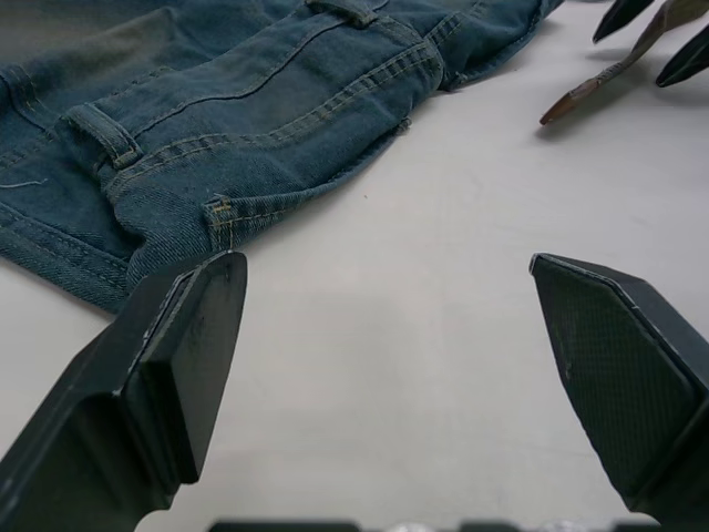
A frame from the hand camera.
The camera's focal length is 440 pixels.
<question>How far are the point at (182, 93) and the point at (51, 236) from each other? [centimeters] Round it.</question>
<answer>10 centimeters</answer>
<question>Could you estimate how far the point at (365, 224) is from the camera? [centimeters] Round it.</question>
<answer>22 centimeters</answer>
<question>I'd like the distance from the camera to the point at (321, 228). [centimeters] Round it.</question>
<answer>22 centimeters</answer>
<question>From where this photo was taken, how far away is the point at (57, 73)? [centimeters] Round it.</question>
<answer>26 centimeters</answer>
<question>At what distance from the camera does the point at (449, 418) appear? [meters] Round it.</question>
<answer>0.15 meters</answer>
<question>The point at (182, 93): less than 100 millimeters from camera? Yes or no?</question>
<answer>no</answer>
